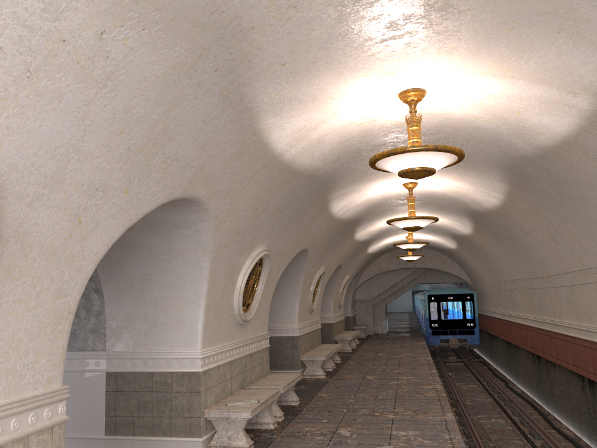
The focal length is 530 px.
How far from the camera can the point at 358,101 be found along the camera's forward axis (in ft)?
19.1

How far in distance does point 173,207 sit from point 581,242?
6.27 meters

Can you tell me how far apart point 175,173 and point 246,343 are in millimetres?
4326

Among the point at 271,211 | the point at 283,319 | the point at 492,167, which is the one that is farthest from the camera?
the point at 283,319

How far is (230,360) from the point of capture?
7.60 m

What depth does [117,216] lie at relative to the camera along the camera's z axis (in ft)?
13.9

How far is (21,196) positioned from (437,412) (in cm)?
712

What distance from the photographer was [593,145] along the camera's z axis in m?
5.71

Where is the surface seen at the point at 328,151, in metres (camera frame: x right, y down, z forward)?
(0.40, -0.96, 7.12)

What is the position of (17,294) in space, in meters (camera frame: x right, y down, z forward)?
(-1.81, 0.45, 3.43)

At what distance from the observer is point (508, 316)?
16522 millimetres

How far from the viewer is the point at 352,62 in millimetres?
4873

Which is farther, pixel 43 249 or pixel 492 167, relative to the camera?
pixel 492 167

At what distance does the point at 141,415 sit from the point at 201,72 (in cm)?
462

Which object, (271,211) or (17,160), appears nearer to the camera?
(17,160)

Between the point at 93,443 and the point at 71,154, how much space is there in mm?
4747

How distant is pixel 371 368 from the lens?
1368cm

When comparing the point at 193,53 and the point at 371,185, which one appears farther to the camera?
the point at 371,185

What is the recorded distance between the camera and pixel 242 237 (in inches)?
284

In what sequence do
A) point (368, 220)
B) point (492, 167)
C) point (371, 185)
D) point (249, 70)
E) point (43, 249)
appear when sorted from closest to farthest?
point (43, 249)
point (249, 70)
point (492, 167)
point (371, 185)
point (368, 220)

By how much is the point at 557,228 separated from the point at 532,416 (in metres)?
5.68

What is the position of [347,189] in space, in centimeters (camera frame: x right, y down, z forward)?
(87, -62, 955)

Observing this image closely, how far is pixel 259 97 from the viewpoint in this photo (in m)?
4.76
